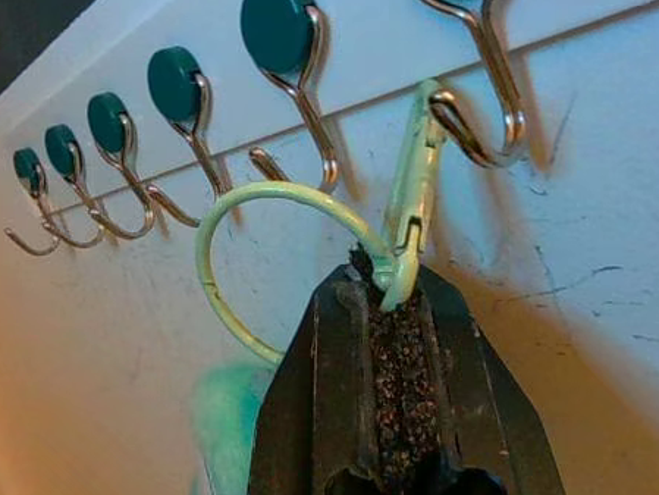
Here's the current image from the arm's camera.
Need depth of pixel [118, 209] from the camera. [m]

0.202

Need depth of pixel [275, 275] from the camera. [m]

0.153

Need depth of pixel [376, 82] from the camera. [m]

0.105

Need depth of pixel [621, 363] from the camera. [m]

0.096

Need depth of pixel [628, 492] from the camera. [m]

0.104

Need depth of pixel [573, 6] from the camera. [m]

0.078

